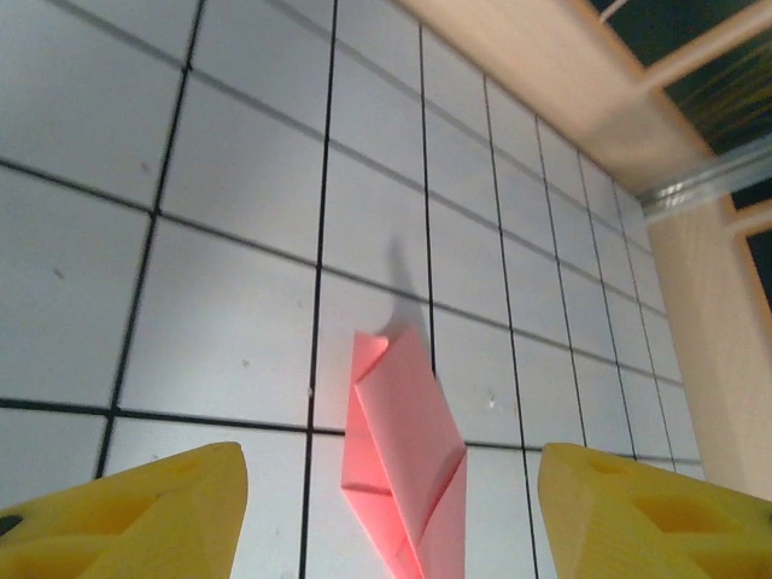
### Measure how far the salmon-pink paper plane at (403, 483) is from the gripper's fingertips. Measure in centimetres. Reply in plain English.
The straight-line distance between the gripper tips and the salmon-pink paper plane at (403, 483) is 18.9 centimetres.

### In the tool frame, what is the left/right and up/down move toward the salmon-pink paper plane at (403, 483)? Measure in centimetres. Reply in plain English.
The sideways and vertical offset from the gripper's axis to the salmon-pink paper plane at (403, 483) is 0.9 centimetres right and 14.3 centimetres down.

